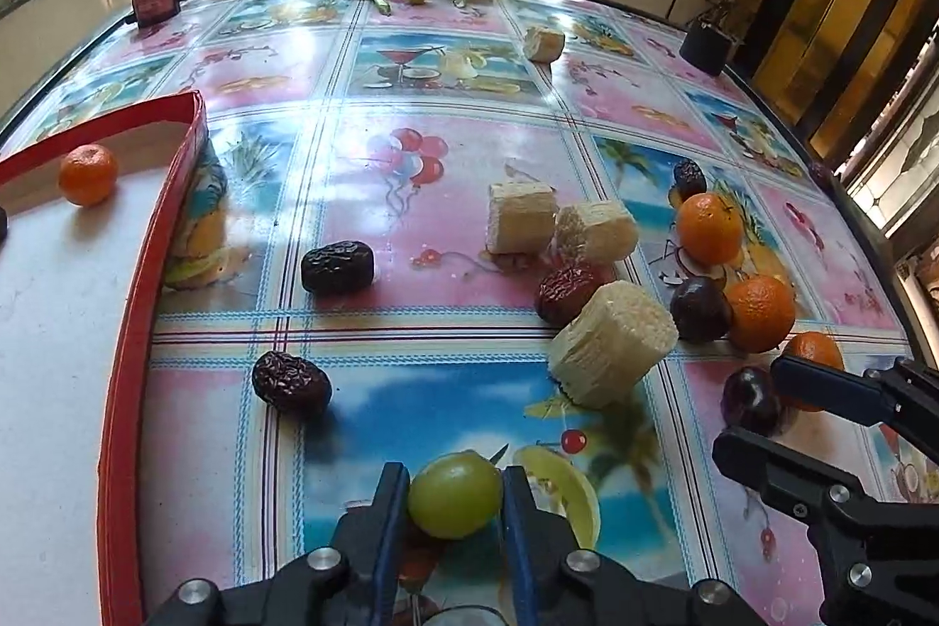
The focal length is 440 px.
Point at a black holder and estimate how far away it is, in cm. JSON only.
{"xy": [707, 42], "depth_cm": 33.1}
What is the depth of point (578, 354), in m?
0.137
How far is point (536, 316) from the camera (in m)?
0.160
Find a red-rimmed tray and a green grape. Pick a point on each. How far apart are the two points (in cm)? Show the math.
Red-rimmed tray: at (128, 346), depth ≈ 10.2 cm
Green grape: at (455, 506), depth ≈ 10.7 cm
Offset in the image plane ≈ 10.4 cm
Depth offset = 10.7 - 10.2 = 0.5 cm
Total distance = √(offset in the image plane² + depth offset²) = √(10.4² + 0.5²) = 10.4 cm
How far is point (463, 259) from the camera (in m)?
0.167
